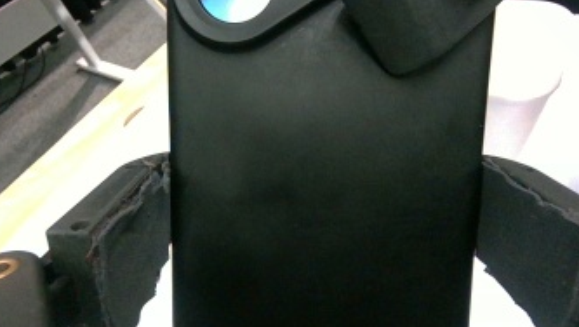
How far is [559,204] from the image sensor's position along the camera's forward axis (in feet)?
0.213

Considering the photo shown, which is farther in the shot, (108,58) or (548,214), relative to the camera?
(108,58)

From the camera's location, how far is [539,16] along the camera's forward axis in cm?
24.5

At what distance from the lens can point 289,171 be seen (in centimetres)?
8.2

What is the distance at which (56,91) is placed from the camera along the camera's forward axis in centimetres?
171.3

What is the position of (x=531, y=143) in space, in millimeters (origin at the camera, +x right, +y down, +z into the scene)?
(186, -15, 290)

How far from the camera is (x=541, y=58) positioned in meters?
0.211

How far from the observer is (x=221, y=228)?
8.2cm

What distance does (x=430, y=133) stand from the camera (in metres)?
0.083

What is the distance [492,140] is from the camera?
0.224m

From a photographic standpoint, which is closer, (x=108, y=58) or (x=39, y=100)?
(x=39, y=100)

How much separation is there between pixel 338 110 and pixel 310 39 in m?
0.017

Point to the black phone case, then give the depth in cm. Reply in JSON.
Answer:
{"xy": [327, 181], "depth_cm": 8.2}

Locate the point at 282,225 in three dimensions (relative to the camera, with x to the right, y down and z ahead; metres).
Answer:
(-0.002, 0.013, 0.081)

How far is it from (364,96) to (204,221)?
4.5cm

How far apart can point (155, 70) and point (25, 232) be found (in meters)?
0.255

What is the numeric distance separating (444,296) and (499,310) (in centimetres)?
17.6

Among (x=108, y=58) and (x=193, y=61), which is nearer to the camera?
(x=193, y=61)
